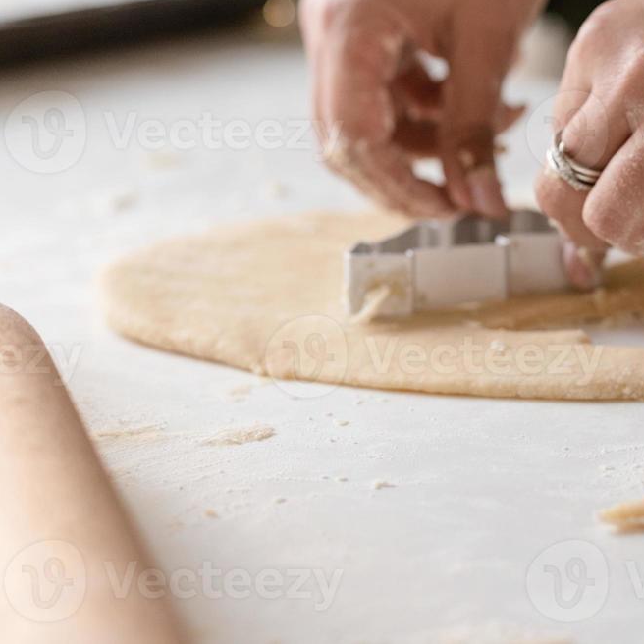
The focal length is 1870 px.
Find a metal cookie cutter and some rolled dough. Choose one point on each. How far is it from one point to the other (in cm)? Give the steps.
Metal cookie cutter: at (456, 264), depth ≈ 63.1 cm
Rolled dough: at (465, 346), depth ≈ 59.8 cm
Gap across the image ≈ 2.4 cm
Depth gap = 63.1 - 59.8 = 3.3 cm
Distance = √(gap across the image² + depth gap²) = √(2.4² + 3.3²) = 4.1 cm
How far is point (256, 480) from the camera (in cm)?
52.4
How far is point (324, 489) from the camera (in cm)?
51.7
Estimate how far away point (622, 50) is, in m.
0.56
